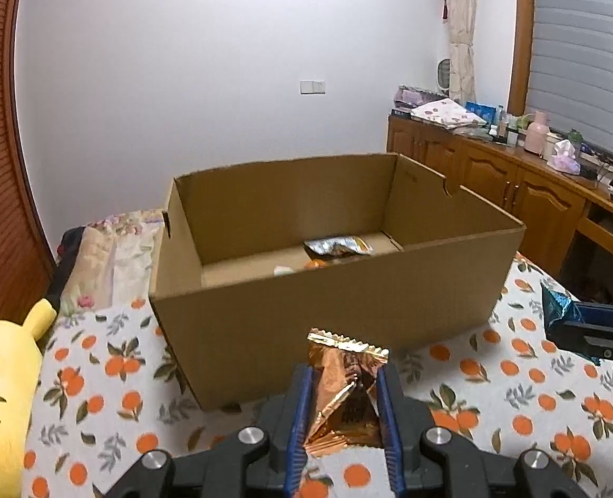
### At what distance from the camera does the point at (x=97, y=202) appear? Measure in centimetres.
178.0 cm

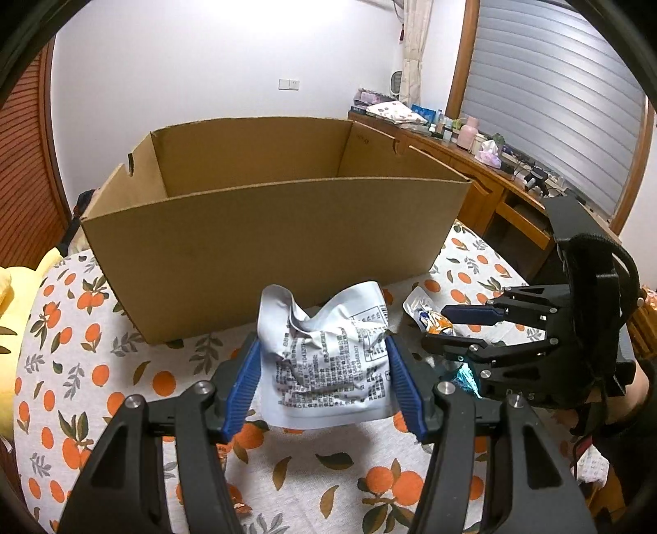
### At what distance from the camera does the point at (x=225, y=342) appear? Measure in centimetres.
18.4 cm

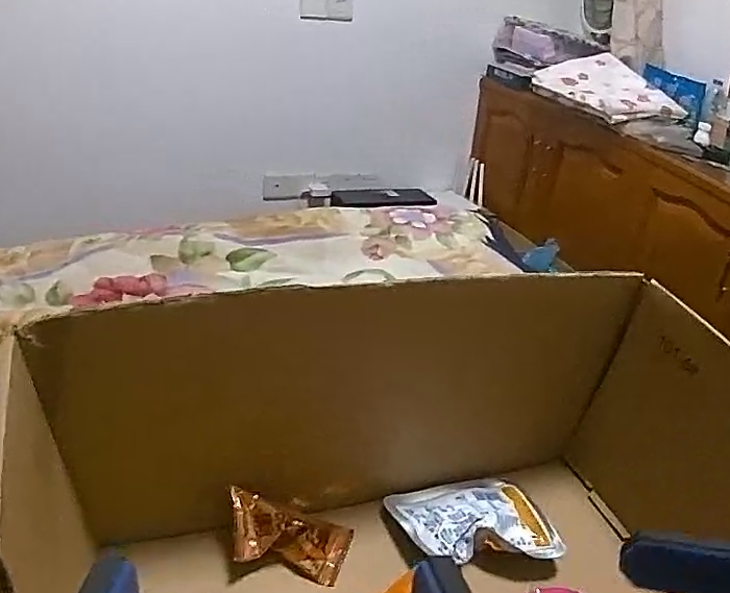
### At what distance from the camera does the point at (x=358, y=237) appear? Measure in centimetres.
129.7 cm

